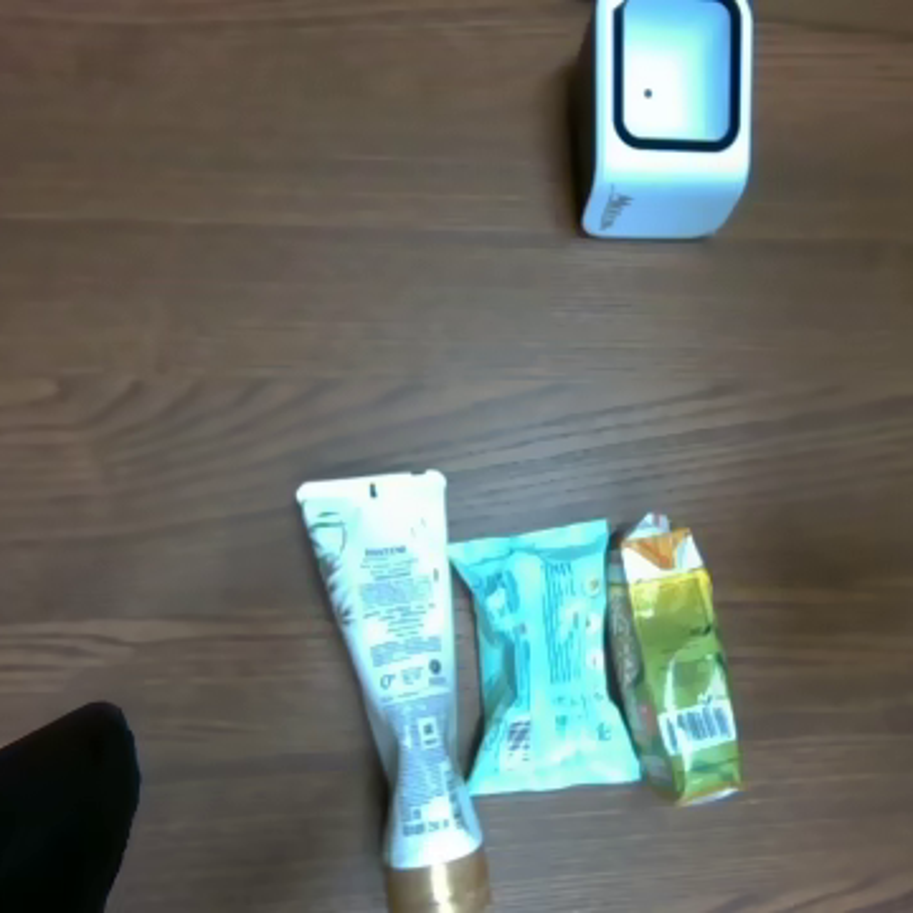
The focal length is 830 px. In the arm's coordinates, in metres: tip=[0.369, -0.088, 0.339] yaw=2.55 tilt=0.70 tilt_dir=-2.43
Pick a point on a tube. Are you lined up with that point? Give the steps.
Tube: at (379, 521)
Where the gripper would land if lowered straight down: (403, 663)
Error right in the image ~ -0.015 m
Error up in the image ~ 0.069 m
Image right, in the arm's axes = (cos(yaw), sin(yaw)) = (cos(2.55), sin(2.55)) = (-0.830, 0.558)
Image up, in the arm's axes = (-sin(yaw), cos(yaw)) = (-0.558, -0.830)
Move = error right * image right + error up * image up = -0.015 * (-0.830, 0.558) + 0.069 * (-0.558, -0.830) = (-0.026, -0.066) m
New position = tip + move = (0.369, -0.088) + (-0.026, -0.066) = (0.343, -0.154) m
Distance to move = sqrt((-0.026)**2 + (-0.066)**2) = 0.071 m
Lined up (within 0.02 m)? 0.071 >= 0.02, so no
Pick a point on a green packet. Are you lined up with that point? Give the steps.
Green packet: at (660, 587)
Where the gripper would land if lowered straight down: (403, 663)
Error right in the image ~ 0.127 m
Error up in the image ~ 0.039 m
Image right, in the arm's axes = (cos(yaw), sin(yaw)) = (cos(2.55), sin(2.55)) = (-0.830, 0.558)
Image up, in the arm's axes = (-sin(yaw), cos(yaw)) = (-0.558, -0.830)
Move = error right * image right + error up * image up = 0.127 * (-0.830, 0.558) + 0.039 * (-0.558, -0.830) = (-0.127, 0.038) m
New position = tip + move = (0.369, -0.088) + (-0.127, 0.038) = (0.242, -0.050) m
Distance to move = sqrt((-0.127)**2 + 0.038**2) = 0.133 m
Lined up (within 0.02 m)? 0.133 >= 0.02, so no
